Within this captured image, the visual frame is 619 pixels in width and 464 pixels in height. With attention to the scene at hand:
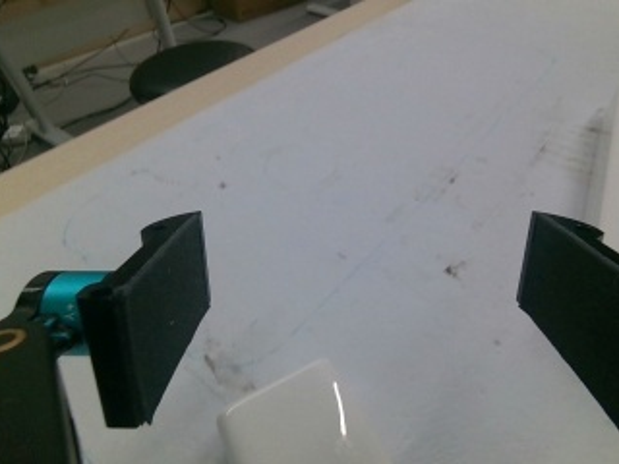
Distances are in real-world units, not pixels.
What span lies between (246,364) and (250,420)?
0.152 feet

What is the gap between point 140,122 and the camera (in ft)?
1.19

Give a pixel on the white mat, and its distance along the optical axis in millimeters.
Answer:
[382, 194], 265 millimeters

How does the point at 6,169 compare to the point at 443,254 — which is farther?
the point at 6,169

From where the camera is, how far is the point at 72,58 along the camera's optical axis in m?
2.11

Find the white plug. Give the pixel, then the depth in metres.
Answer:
(298,416), 0.145 metres

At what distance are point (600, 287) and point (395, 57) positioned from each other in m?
0.38

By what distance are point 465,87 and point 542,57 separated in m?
0.10

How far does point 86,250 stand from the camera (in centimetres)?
25.1

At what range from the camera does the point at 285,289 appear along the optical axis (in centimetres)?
21.9

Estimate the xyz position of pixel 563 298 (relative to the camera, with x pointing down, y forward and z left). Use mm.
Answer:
(14, 88, -55)

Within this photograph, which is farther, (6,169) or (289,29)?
(289,29)

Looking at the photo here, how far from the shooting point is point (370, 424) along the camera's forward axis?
167 millimetres

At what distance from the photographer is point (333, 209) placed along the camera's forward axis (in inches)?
10.19

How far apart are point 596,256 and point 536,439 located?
0.377 feet

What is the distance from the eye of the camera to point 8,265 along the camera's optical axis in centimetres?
24.7

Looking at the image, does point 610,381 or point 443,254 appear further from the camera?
point 443,254

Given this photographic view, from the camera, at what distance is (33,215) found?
278mm

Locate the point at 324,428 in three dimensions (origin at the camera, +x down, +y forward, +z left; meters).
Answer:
(0.067, 0.142, -0.005)
